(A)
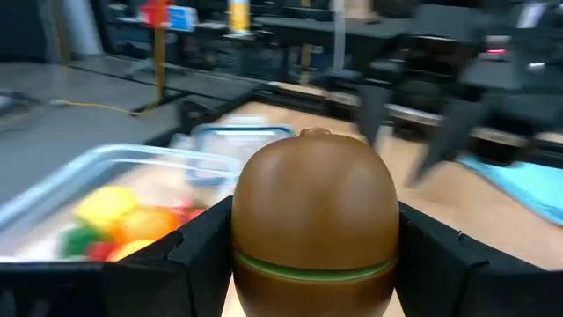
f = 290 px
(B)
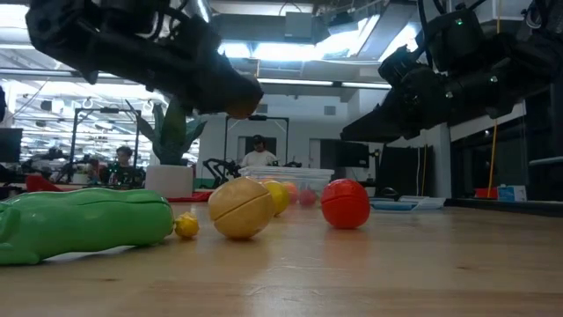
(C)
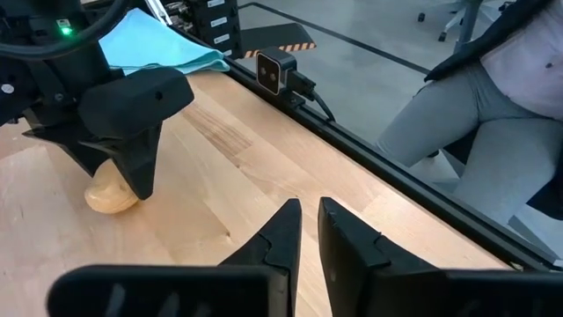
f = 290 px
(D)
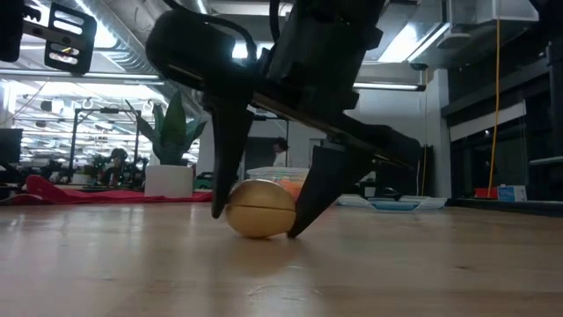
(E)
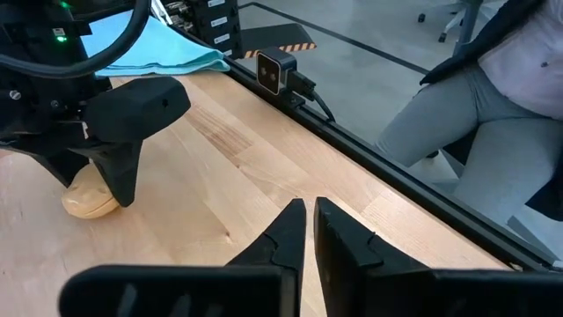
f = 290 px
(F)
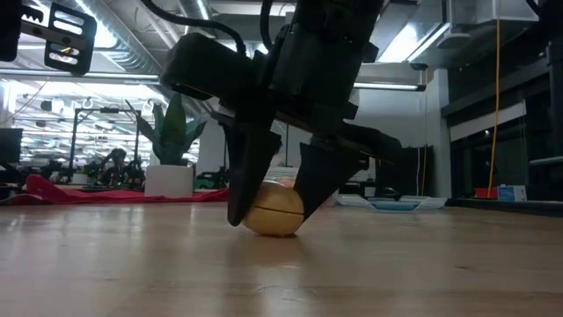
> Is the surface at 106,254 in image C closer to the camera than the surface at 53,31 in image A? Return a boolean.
true
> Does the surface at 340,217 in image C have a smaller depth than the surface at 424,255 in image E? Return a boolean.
true
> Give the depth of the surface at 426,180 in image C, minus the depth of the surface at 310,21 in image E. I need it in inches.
-92.1 inches
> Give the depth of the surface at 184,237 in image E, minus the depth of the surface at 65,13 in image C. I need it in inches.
2.0 inches
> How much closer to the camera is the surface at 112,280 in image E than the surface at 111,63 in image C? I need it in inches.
15.4 inches
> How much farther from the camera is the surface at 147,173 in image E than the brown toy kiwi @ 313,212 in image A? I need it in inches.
8.4 inches
